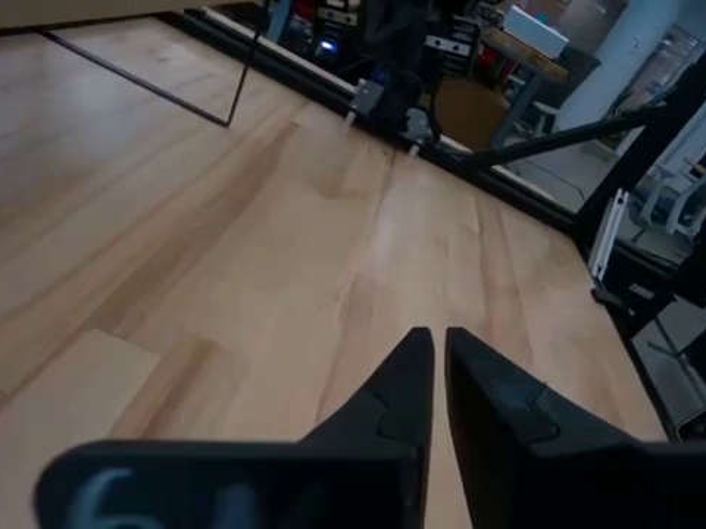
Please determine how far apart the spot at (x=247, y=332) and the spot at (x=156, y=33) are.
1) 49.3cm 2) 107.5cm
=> 1) 49.3cm
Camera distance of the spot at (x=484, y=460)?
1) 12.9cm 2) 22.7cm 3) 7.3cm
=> 3) 7.3cm
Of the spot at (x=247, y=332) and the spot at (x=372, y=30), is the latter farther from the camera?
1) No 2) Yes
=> 2) Yes
